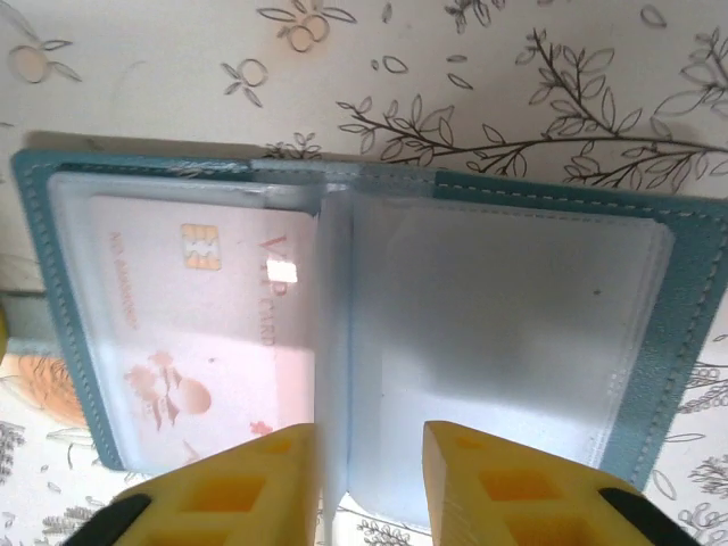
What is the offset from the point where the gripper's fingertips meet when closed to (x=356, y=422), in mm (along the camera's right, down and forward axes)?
(-4, 5, 28)

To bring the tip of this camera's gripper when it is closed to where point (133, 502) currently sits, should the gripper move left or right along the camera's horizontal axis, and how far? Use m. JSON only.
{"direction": "left", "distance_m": 0.034}

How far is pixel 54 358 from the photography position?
0.444ft

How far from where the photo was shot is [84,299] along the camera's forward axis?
0.118m

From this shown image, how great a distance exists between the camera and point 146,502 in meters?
0.062

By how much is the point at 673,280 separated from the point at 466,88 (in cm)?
6.0

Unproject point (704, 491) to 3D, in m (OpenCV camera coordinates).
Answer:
(0.101, 0.066, 0.131)

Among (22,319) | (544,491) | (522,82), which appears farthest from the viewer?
(22,319)

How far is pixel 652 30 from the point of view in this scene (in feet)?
0.281

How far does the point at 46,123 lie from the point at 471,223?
4.06 inches

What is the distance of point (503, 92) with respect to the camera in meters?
0.093

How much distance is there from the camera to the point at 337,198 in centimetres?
9.9

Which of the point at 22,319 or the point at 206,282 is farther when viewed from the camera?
the point at 22,319

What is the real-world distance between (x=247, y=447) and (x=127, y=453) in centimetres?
8.8

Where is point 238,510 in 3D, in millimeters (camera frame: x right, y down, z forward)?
(-20, 37, 69)

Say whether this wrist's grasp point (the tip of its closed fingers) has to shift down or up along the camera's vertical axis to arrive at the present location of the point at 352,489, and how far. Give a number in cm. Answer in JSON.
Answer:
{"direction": "down", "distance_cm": 3.0}

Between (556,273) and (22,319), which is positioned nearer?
(556,273)

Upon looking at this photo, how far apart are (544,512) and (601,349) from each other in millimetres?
53

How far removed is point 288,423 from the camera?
12.4cm

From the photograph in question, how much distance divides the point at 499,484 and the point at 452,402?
40 mm

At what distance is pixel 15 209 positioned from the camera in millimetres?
116

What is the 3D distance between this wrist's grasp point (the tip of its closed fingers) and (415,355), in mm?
24

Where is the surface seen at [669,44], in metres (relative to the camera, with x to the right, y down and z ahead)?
(0.059, -0.045, 0.086)

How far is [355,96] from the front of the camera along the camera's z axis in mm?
96

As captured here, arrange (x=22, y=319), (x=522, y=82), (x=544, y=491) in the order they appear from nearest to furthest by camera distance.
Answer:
1. (x=544, y=491)
2. (x=522, y=82)
3. (x=22, y=319)

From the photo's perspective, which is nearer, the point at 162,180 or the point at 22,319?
the point at 162,180

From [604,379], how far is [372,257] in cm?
6.1
